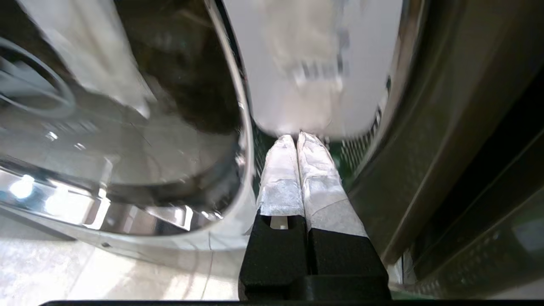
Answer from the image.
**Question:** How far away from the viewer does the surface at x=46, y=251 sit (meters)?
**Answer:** ~0.714 meters

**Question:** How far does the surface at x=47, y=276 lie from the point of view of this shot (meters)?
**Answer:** ~0.671 meters

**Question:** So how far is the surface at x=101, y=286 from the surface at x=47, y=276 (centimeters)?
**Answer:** ~17.0 centimeters

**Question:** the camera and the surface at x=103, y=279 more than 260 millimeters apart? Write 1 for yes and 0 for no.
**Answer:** 1

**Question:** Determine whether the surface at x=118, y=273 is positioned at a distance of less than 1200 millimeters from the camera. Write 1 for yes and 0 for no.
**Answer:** 1

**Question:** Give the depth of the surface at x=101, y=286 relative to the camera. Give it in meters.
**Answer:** ~0.626 meters

